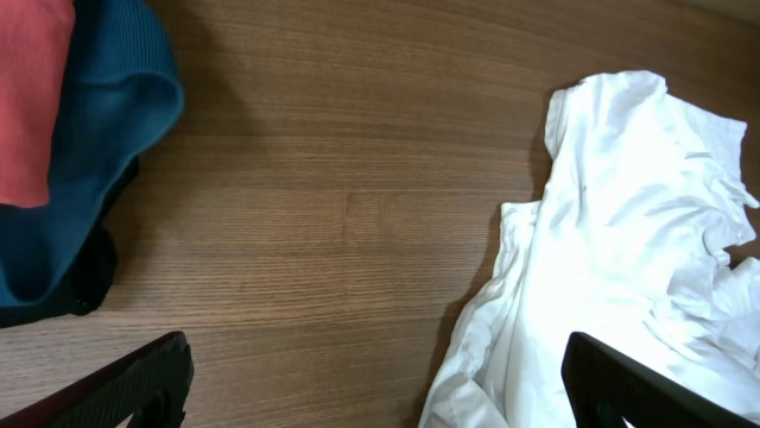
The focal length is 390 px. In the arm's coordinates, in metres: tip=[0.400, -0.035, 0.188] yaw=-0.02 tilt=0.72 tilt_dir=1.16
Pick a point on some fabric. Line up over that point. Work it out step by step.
Fabric: pixel (36, 21)
Going straight down, the gripper lands at: (290, 311)
Offset right in the image: about -0.119 m
Offset up in the image: about 0.119 m
Image right, in the arm's axes = (cos(yaw), sin(yaw)) = (cos(-0.02), sin(-0.02)) = (1.000, -0.020)
Image up, in the arm's axes = (-sin(yaw), cos(yaw)) = (0.020, 1.000)
Move = offset right * image right + offset up * image up = -0.119 * (1.000, -0.020) + 0.119 * (0.020, 1.000) = (-0.117, 0.121) m
Target = tip + move = (0.400, -0.035) + (-0.117, 0.121) = (0.283, 0.086) m
Distance to move = sqrt((-0.117)^2 + 0.121^2) = 0.168 m
Already lined up (within 0.02 m)? 0.168 >= 0.02, so no
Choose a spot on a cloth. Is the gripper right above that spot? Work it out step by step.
Cloth: pixel (610, 269)
Going straight down, the gripper lands at: (290, 311)
Offset right in the image: about 0.312 m
Offset up in the image: about 0.039 m
Image right, in the arm's axes = (cos(yaw), sin(yaw)) = (cos(-0.02), sin(-0.02)) = (1.000, -0.020)
Image up, in the arm's axes = (-sin(yaw), cos(yaw)) = (0.020, 1.000)
Move = offset right * image right + offset up * image up = 0.312 * (1.000, -0.020) + 0.039 * (0.020, 1.000) = (0.313, 0.033) m
Target = tip + move = (0.400, -0.035) + (0.313, 0.033) = (0.713, -0.002) m
Distance to move = sqrt(0.313^2 + 0.033^2) = 0.315 m
Lined up (within 0.02 m)? 0.315 >= 0.02, so no
